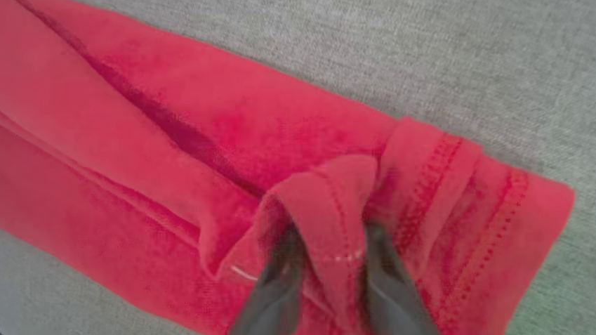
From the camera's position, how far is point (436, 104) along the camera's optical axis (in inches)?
4.46

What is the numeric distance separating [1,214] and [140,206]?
3.57 inches

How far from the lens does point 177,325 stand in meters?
0.150

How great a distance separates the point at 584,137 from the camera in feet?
0.328

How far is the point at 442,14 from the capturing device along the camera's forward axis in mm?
114

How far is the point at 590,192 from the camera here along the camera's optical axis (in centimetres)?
9.9

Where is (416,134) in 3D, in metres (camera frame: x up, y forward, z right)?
(0.009, 0.096, 0.034)

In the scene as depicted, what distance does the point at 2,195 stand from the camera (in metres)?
0.171

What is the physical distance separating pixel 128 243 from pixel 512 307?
5.58 inches

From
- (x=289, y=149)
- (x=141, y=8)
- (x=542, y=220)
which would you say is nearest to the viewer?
(x=542, y=220)

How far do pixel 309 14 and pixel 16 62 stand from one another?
0.384 ft

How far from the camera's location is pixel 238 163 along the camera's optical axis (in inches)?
4.97

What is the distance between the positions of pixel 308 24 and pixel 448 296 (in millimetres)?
104

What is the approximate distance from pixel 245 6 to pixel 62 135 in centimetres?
8.4

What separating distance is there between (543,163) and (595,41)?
4.3cm

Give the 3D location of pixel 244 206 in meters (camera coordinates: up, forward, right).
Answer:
(-0.013, 0.116, -0.018)

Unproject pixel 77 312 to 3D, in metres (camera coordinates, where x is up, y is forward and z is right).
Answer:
(-0.071, 0.173, -0.108)

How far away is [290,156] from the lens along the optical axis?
0.386ft

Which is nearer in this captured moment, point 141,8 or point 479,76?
point 479,76

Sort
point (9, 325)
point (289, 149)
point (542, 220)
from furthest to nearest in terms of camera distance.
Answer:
point (9, 325)
point (289, 149)
point (542, 220)

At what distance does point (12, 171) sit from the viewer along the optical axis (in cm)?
16.7

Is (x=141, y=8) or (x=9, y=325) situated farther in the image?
(x=9, y=325)

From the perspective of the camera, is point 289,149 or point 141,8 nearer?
point 289,149
